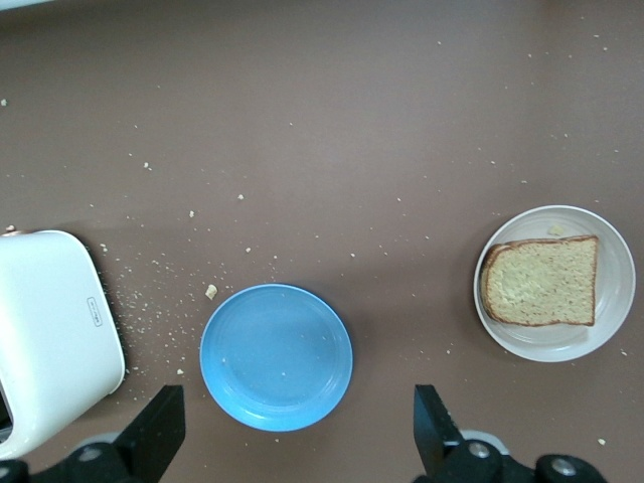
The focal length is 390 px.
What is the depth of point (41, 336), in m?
0.40
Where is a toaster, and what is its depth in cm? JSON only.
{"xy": [49, 336], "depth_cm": 40.5}
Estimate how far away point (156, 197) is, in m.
0.51
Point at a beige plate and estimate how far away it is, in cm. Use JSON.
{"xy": [616, 287], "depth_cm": 48.8}
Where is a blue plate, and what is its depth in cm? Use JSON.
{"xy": [277, 356], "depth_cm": 51.9}
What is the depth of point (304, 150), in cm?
49.6
